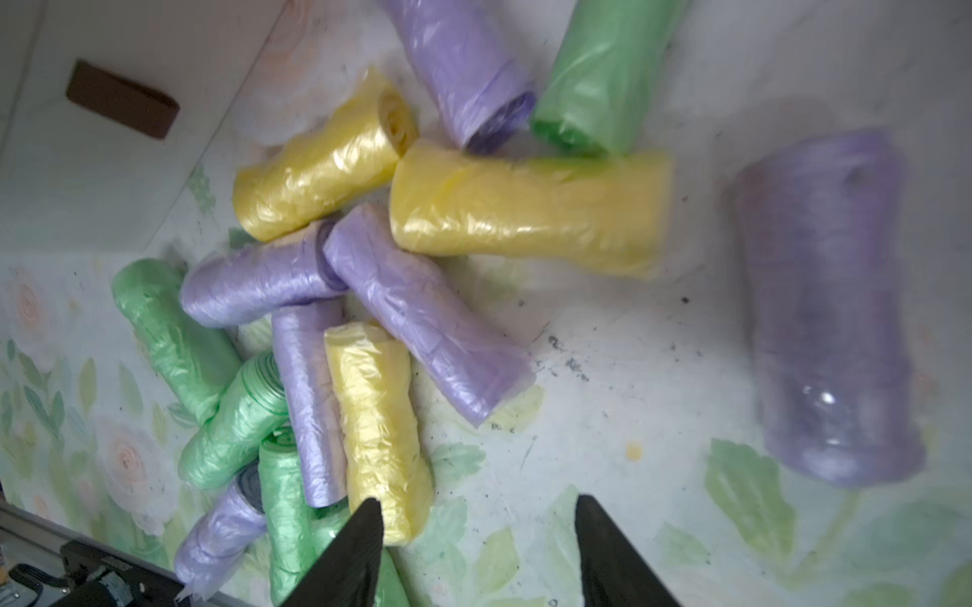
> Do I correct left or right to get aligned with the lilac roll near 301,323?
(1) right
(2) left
2
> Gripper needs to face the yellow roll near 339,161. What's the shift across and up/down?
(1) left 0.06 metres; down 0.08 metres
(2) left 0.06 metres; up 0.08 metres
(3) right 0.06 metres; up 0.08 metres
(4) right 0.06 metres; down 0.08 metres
2
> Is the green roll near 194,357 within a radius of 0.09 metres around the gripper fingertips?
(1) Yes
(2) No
2
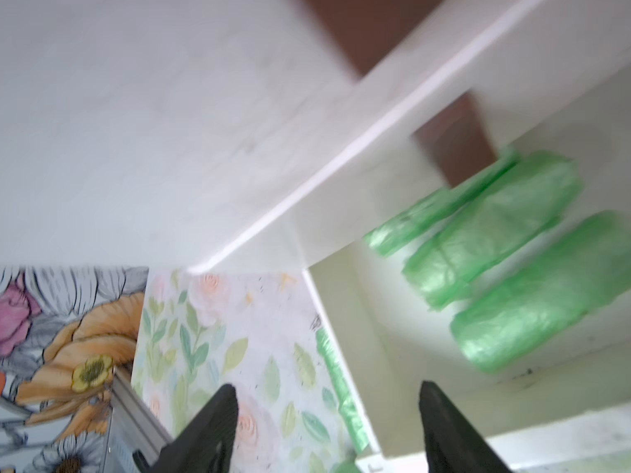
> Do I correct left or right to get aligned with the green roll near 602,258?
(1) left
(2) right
2
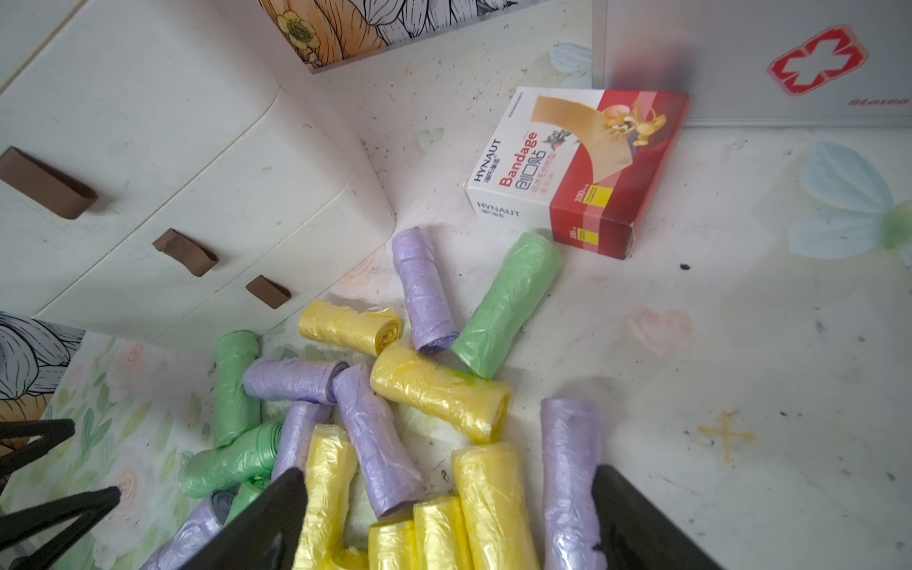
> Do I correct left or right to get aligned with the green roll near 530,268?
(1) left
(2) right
2
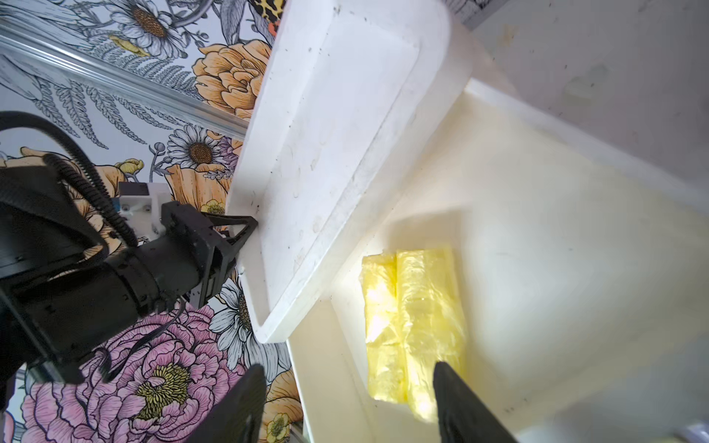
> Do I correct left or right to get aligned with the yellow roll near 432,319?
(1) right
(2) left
1
